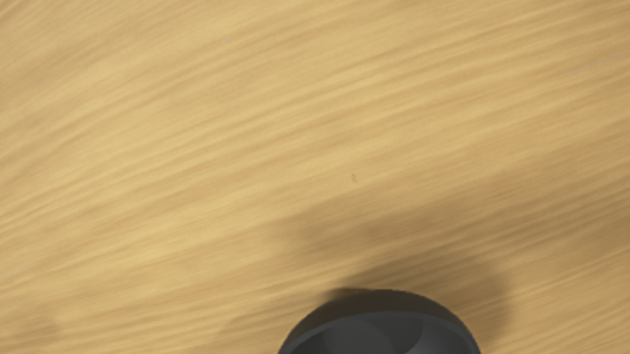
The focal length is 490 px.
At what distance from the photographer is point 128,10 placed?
143mm

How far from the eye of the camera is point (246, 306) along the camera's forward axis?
209mm

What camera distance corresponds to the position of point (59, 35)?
14.6cm

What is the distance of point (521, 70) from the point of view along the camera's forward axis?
15.3cm

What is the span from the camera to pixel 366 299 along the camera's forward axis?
174 millimetres

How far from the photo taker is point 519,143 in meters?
0.17

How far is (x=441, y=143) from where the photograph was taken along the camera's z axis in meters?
0.17
